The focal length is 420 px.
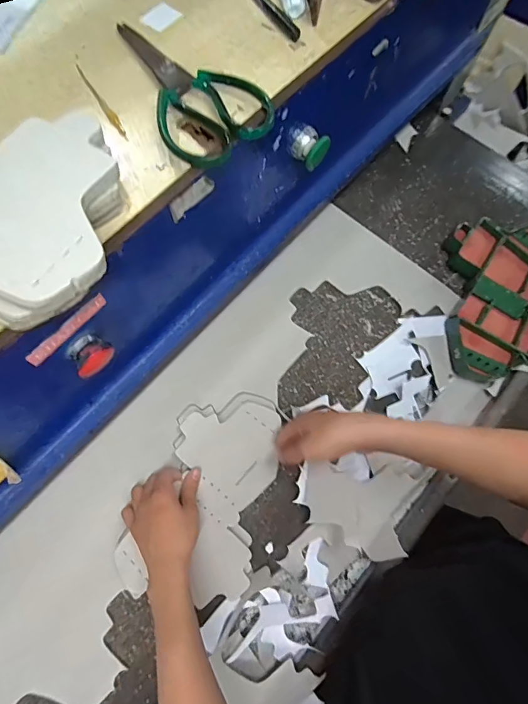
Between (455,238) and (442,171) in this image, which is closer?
(455,238)

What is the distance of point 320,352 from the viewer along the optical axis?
0.663 meters

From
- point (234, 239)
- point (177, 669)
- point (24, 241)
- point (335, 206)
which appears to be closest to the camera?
point (24, 241)

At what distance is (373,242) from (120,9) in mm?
470

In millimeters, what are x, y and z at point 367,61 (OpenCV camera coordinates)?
(114, -321, 479)

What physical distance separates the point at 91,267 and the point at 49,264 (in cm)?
2.9

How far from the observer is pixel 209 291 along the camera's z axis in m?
0.539

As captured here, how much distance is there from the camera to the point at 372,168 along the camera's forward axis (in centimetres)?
79.1

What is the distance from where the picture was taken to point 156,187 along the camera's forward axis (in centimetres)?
36.9

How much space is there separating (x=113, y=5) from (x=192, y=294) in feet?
1.023

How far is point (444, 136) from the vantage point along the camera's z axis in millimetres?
831

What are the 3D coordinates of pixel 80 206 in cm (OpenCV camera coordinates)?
(-13.5, -10.7, 30.5)

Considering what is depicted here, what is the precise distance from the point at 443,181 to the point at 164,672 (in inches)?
33.30

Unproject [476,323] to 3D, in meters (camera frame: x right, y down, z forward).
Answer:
(0.321, -0.043, 0.660)

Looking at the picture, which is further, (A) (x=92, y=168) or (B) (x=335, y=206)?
(B) (x=335, y=206)

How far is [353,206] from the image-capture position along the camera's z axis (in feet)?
2.474

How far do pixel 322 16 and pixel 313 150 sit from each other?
0.126 meters

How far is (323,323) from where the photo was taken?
67.7 centimetres

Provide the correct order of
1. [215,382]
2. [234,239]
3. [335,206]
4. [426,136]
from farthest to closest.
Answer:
[426,136] > [335,206] > [215,382] > [234,239]

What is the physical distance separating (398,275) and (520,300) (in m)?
0.189

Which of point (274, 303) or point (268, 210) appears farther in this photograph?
point (274, 303)

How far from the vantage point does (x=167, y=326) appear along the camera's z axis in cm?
50.9

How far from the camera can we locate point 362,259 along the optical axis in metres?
0.713
